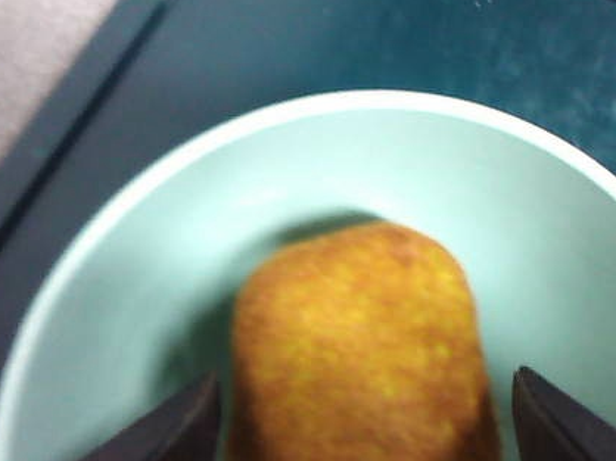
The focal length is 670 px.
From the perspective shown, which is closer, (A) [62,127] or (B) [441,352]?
(B) [441,352]

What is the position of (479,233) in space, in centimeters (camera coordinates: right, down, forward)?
(3.8, 0.1, 14.5)

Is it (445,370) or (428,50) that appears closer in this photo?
(445,370)

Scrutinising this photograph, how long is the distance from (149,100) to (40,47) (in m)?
0.034

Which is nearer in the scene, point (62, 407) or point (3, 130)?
point (62, 407)

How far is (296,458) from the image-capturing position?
116mm

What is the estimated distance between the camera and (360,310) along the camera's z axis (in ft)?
0.403

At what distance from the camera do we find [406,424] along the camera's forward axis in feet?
0.376

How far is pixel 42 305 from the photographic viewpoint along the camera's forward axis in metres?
0.110

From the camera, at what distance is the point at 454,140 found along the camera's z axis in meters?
0.126

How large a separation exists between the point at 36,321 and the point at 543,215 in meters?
0.094

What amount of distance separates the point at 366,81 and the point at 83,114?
7.4cm

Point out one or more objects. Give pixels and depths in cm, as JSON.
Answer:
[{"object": "golden fruit", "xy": [361, 396], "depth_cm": 11.6}, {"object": "mint-green bowl", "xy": [593, 257], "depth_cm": 12.7}]

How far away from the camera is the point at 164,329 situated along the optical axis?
14.3 cm

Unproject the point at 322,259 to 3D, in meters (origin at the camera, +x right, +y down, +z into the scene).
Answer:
(0.003, 0.006, 0.130)

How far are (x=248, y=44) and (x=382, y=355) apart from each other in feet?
0.339

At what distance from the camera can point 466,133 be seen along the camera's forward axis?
0.123 metres

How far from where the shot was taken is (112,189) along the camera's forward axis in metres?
0.176
